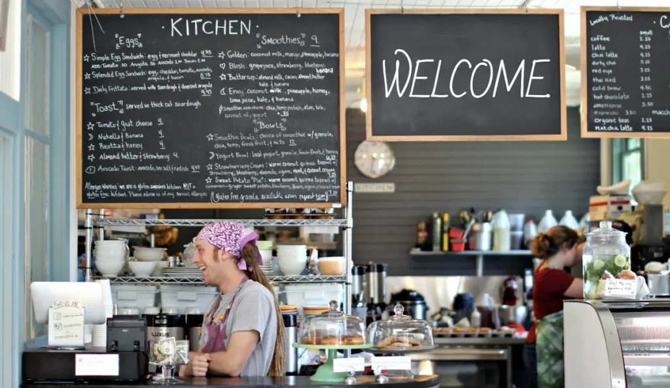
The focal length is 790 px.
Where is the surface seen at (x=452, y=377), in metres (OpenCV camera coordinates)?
(1.01, 1.58, 6.73)

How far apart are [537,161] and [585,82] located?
444 centimetres

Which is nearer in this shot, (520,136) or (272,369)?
(272,369)

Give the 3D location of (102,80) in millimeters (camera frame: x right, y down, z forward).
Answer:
(-1287, -630, 4344)

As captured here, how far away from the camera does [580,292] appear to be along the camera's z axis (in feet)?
16.8

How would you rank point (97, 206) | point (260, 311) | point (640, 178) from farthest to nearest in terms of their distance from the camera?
1. point (640, 178)
2. point (97, 206)
3. point (260, 311)

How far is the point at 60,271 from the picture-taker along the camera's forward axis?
403 centimetres

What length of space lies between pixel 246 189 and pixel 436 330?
3.22 meters

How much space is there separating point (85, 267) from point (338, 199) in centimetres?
151

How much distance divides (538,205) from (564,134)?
14.7 feet

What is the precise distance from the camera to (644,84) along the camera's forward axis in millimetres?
4375

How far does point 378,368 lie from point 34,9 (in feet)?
7.71

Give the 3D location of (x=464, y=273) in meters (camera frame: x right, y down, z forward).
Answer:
(1.44, 0.88, 8.69)

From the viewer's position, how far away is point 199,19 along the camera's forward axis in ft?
14.3

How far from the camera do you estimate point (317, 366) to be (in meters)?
4.33

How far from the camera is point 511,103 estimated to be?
14.2 feet

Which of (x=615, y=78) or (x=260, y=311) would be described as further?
(x=615, y=78)

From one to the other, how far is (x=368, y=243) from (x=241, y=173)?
450cm

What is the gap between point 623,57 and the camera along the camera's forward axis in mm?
4375

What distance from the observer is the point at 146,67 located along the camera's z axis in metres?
4.36

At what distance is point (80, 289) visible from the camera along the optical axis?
331cm

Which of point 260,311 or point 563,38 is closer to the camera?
point 260,311

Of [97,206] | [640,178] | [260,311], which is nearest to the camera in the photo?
[260,311]
